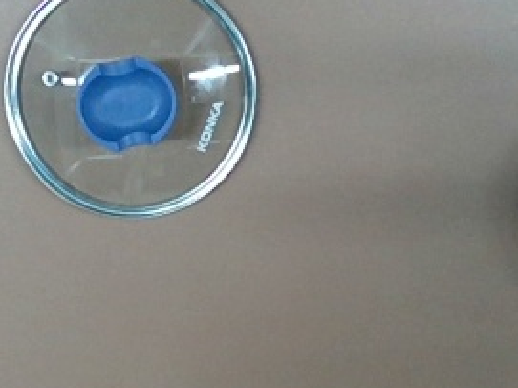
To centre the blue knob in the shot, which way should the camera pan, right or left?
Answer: left
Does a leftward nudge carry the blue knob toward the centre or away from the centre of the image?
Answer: away from the centre
